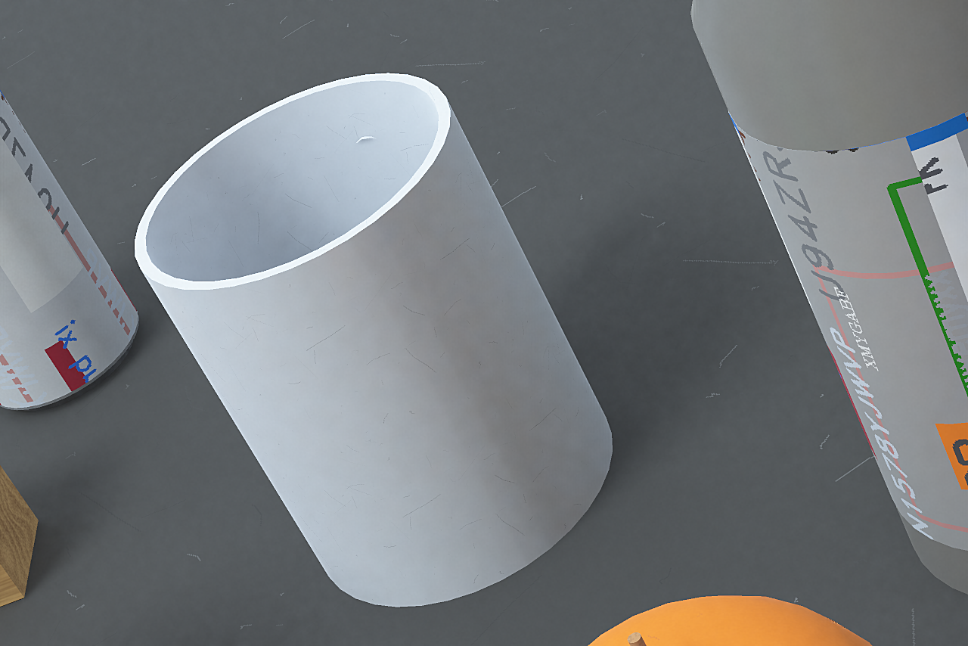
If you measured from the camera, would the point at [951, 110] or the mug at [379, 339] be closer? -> point at [951, 110]
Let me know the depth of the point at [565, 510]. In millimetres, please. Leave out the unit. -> 582
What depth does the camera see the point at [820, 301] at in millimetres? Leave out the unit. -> 477
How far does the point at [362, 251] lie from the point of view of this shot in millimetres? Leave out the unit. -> 529
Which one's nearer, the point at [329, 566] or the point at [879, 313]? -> point at [879, 313]
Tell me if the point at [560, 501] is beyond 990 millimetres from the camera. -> no
